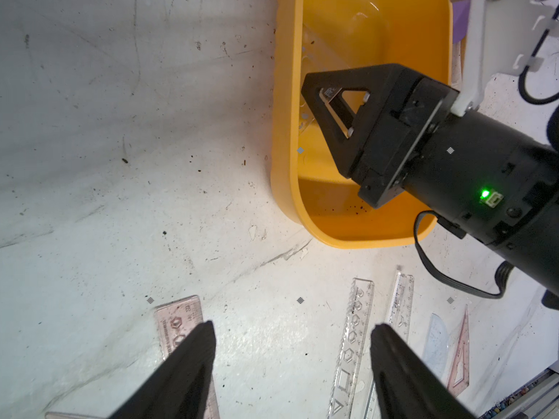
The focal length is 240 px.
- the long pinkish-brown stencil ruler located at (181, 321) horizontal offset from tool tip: 3.4 inches to the left
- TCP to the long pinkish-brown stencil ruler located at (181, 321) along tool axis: 2.4 inches
